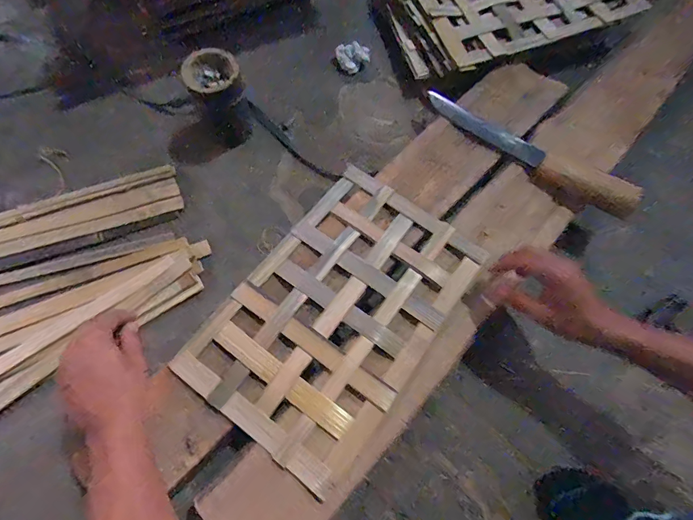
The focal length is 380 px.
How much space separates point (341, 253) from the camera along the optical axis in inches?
19.82

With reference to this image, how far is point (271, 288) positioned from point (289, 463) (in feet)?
0.665

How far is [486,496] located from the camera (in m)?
0.458

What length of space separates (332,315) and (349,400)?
0.102 metres

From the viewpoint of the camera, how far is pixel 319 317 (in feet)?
1.549

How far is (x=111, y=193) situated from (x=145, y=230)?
8.1 cm

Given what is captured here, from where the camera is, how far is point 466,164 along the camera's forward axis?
1.819 feet

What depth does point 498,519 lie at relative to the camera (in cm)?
44.7

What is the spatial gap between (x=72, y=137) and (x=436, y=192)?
0.582 m

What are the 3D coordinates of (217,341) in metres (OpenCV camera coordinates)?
(-0.156, 0.099, 0.464)

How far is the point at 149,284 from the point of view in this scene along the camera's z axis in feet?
1.737

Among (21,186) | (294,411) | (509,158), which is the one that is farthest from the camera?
(21,186)

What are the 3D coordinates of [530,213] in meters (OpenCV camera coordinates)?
(0.267, -0.066, 0.542)

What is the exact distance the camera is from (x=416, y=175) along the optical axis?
55.1 cm

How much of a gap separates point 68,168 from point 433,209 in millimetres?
561

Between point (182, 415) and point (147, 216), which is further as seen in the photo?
point (147, 216)

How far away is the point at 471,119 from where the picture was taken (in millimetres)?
578

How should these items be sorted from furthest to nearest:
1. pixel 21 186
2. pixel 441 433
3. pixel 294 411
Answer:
pixel 21 186 → pixel 441 433 → pixel 294 411

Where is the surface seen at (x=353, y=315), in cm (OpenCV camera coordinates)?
(0.9, 6.9, 47.0)

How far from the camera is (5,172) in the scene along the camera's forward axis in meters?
0.609

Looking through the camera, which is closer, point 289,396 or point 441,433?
point 289,396

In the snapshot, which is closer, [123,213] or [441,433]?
[441,433]

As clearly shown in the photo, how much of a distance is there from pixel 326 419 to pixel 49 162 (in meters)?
0.578
